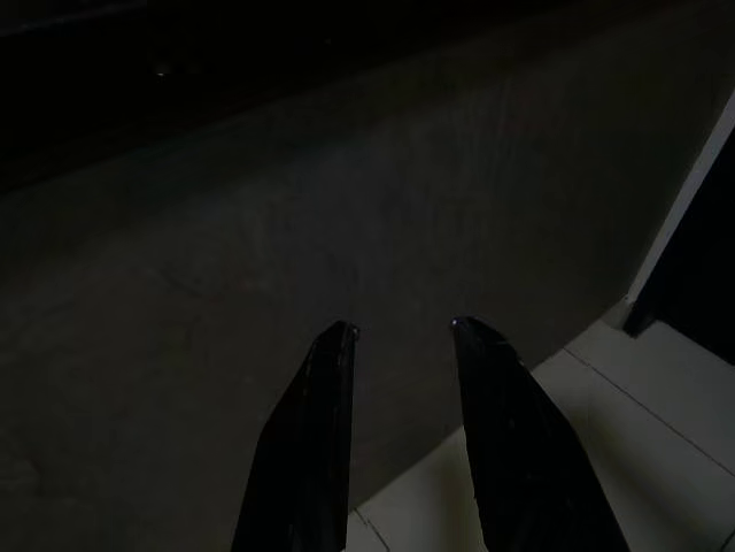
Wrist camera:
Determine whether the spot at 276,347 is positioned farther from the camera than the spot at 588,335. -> No
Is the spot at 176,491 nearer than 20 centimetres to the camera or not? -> No
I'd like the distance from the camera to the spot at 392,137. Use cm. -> 33.0
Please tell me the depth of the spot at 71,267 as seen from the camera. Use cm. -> 24.6
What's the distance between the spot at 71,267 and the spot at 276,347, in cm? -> 17.1
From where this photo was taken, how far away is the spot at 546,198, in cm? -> 52.1
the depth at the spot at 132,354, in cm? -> 30.0
